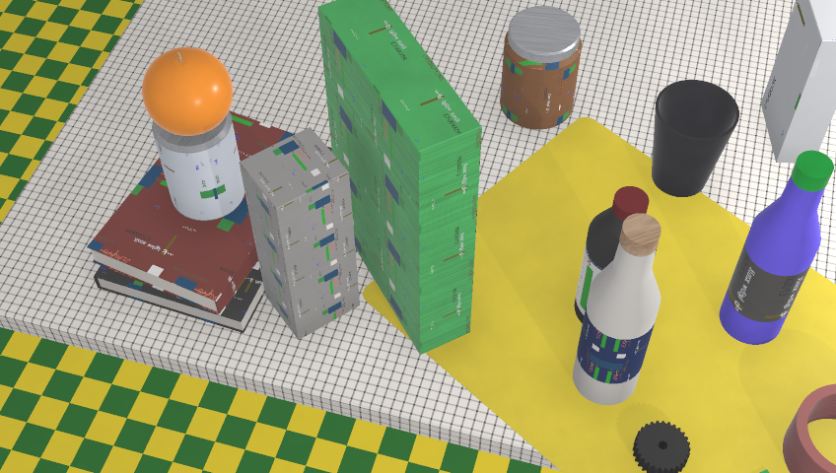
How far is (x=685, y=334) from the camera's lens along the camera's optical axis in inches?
43.29

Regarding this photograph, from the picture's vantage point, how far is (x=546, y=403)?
1.055 m

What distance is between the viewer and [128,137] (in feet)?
4.125

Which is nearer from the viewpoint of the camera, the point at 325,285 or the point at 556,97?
the point at 325,285

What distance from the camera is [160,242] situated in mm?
1112

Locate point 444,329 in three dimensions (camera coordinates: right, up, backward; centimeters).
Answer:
(2.5, -8.8, -107.2)

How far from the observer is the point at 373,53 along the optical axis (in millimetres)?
915

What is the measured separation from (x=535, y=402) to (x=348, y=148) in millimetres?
292

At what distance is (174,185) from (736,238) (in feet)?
1.864

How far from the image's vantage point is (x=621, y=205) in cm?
97.9

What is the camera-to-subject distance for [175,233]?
1.119m

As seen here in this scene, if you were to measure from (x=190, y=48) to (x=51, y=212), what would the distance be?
0.290 m

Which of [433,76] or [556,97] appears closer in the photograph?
[433,76]

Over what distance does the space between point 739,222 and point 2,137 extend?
1.680 m

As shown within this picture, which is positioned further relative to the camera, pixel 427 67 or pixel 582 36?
pixel 582 36

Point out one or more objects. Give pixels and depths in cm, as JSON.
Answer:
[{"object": "cup", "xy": [692, 117], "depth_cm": 119.2}]

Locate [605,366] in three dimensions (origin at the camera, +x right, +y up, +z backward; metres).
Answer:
(0.165, -0.114, -1.000)

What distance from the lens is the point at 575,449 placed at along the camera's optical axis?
1027mm
